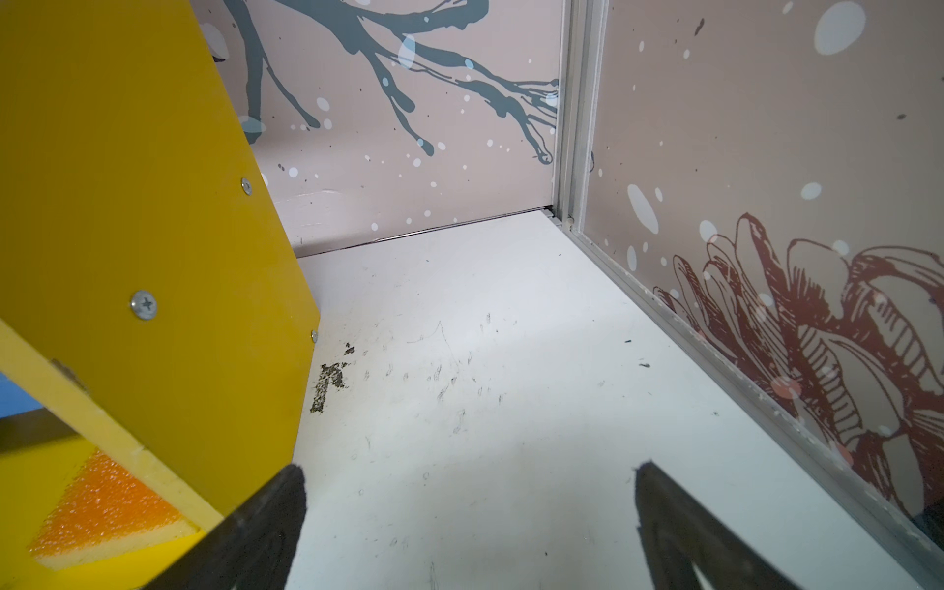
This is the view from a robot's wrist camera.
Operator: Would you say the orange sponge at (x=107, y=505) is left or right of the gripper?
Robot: Left, judging by the image.
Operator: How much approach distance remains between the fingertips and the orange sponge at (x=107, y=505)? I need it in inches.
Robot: I'd say 1.8 inches.
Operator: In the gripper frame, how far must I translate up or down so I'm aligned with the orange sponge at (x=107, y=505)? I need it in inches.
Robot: The gripper should go 3.4 inches down.
